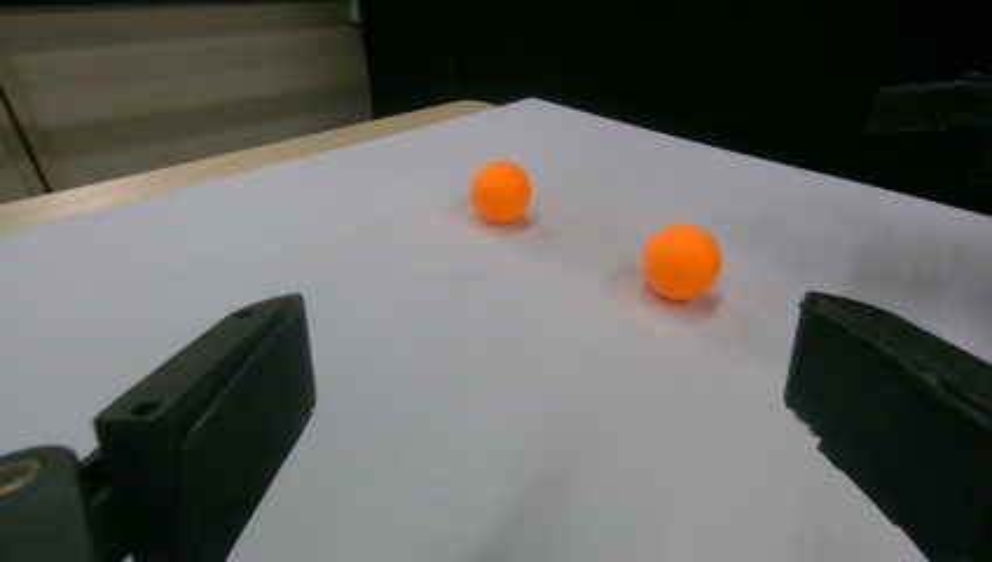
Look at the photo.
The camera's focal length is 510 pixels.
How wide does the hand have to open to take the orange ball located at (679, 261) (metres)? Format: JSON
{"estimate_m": 0.038}
